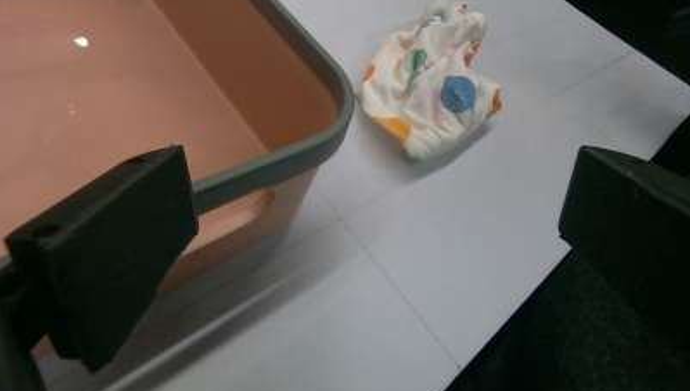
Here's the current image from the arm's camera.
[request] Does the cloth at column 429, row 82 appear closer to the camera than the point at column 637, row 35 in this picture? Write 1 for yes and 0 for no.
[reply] 1
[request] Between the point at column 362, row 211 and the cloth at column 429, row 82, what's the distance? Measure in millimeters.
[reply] about 116 mm
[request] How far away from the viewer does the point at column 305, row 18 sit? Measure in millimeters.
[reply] about 343 mm
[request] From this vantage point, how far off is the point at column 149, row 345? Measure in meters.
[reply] about 0.164 m
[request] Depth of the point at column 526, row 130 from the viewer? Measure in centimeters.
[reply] about 33.8 cm
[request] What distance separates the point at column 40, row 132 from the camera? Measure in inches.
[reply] about 8.1 in
